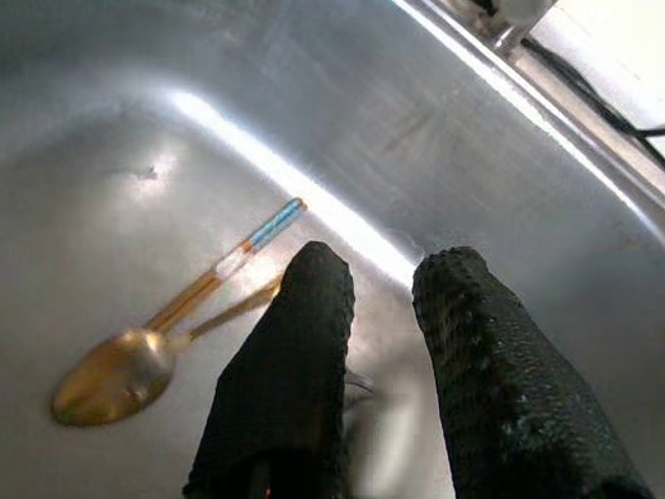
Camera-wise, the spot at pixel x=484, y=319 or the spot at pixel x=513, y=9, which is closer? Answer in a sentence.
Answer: The nearer one is the spot at pixel x=484, y=319.
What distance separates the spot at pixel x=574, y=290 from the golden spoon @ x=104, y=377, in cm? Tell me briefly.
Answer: Best guess: 31.7 centimeters.
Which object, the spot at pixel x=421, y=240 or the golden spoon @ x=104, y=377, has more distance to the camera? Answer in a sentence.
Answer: The spot at pixel x=421, y=240 is deeper.
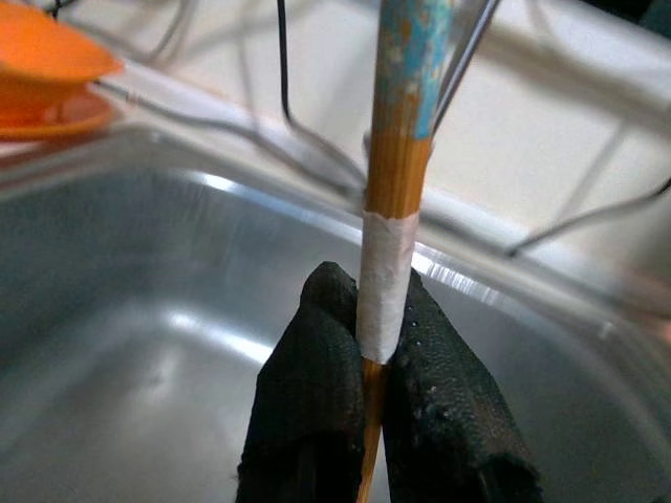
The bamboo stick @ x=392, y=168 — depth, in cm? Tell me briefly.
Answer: Roughly 5.9 centimeters.
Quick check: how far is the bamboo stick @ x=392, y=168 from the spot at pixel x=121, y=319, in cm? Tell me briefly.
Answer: About 39.7 centimeters apart.
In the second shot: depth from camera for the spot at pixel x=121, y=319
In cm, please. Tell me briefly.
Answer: Close to 38.9 centimeters.
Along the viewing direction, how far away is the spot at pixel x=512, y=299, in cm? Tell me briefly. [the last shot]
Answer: 38.9 centimeters from the camera.
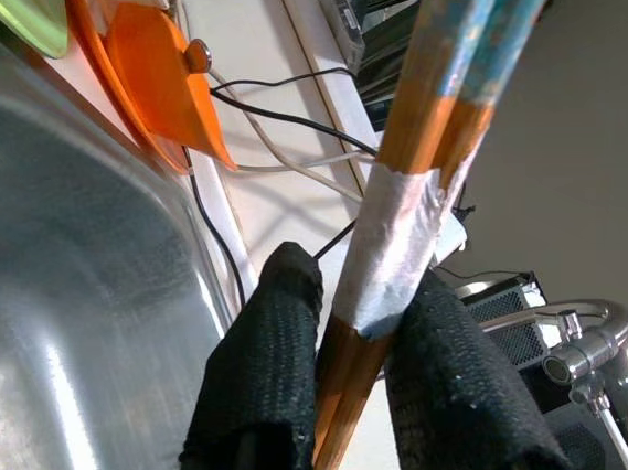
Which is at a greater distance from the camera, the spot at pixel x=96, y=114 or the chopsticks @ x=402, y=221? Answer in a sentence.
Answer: The more distant is the spot at pixel x=96, y=114.
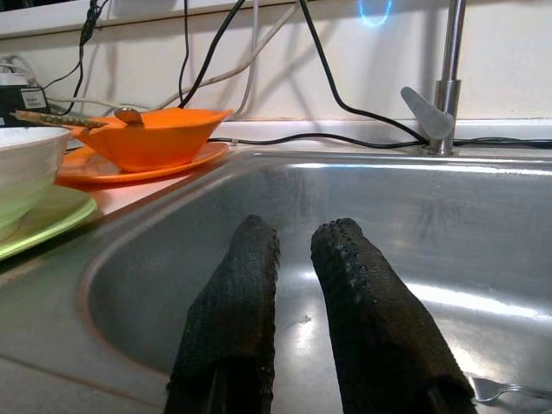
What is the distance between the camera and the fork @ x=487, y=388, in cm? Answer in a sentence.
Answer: The camera is 32.5 centimeters from the fork @ x=487, y=388.
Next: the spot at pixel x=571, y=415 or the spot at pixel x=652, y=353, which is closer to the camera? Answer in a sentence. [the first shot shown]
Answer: The spot at pixel x=571, y=415 sits closer.
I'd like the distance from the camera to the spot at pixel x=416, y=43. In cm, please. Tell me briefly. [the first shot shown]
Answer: About 32.4 centimeters from the camera.
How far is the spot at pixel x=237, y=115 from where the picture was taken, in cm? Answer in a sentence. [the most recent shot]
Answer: The camera is 57.7 centimeters from the spot at pixel x=237, y=115.
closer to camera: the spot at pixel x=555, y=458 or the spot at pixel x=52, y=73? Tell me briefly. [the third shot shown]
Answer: the spot at pixel x=555, y=458
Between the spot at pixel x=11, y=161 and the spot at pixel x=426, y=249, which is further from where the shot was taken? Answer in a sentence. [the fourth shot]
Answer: That would be the spot at pixel x=426, y=249.
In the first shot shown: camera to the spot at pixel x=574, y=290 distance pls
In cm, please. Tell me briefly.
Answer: Approximately 36.6 centimeters.
